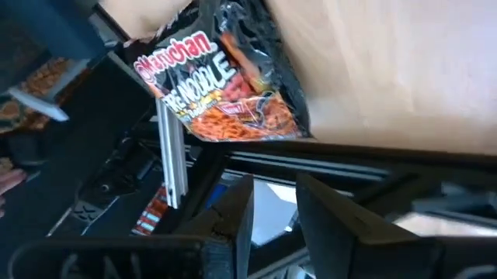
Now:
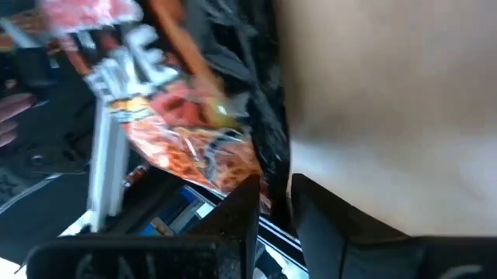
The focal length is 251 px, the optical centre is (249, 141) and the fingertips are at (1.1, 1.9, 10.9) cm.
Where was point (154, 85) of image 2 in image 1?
[225, 79]
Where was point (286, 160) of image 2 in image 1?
[302, 102]
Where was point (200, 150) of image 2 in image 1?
[253, 109]
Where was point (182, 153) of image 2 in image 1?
[237, 122]
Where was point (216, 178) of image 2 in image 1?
[265, 123]
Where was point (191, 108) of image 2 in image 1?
[245, 85]
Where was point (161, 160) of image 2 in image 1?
[222, 135]
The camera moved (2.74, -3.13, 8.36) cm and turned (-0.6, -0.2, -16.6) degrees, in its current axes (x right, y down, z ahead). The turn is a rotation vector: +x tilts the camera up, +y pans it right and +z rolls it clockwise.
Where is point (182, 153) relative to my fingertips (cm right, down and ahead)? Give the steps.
In image 1: (237, 122)
Lens distortion: small
With the camera's turn undone = (237, 122) rotated by (0.6, 0.2, 16.6) degrees = (244, 117)
Disparity in x = 244 - 182 = 62 px
Pixels from centre = 244 - 249 = -5 px
Depth = (focal length * move right - pixels from centre * move ahead) / disparity = (251 * 2.74 - (-5) * 8.36) / 62 = (687.74 - (-41.8)) / 62 = 729.54 / 62 = 11.8 cm
Right of the camera = (x - centre x) * depth / focal length = (182 - 249) * 11.8 / 251 = -3.1 cm
Down from the camera = (y - centre y) * depth / focal length = (153 - 141) * 11.8 / 251 = 0.6 cm
Offset = (right, down, depth) - fingertips = (-3.1, 0.6, 11.8) - (1.1, 1.9, 10.9) = (-4.2, -1.3, 0.9) cm
Would closing now pinch that exact spot? maybe
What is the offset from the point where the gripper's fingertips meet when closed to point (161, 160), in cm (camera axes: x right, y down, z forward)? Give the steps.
In image 1: (222, 135)
Lens distortion: small
With the camera's turn undone = (222, 135) rotated by (0.6, 0.2, 16.6) degrees = (226, 125)
Disparity in x = 226 - 161 = 65 px
Pixels from centre = 226 - 249 = -23 px
Depth = (focal length * move right - pixels from centre * move ahead) / disparity = (251 * 2.74 - (-23) * 8.36) / 65 = (687.74 - (-192.28)) / 65 = 880.02 / 65 = 13.5 cm
Right of the camera = (x - centre x) * depth / focal length = (161 - 249) * 13.5 / 251 = -4.7 cm
Down from the camera = (y - centre y) * depth / focal length = (160 - 141) * 13.5 / 251 = 1.0 cm
Offset = (right, down, depth) - fingertips = (-4.7, 1.0, 13.5) - (1.1, 1.9, 10.9) = (-5.8, -0.9, 2.6) cm
Would closing now pinch that exact spot? no
